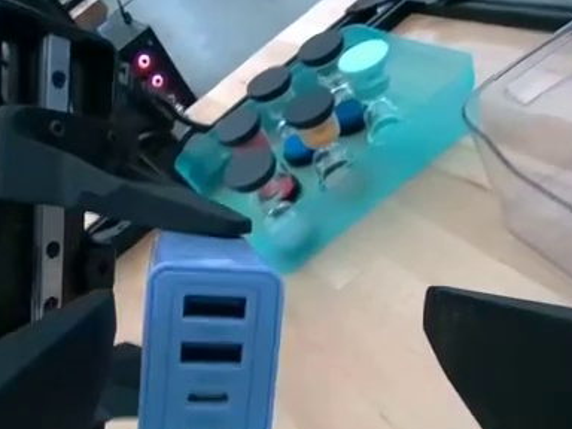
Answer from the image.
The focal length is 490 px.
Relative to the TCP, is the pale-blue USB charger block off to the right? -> No.
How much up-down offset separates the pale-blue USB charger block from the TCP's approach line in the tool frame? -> Nudge it 0.1 inches down.
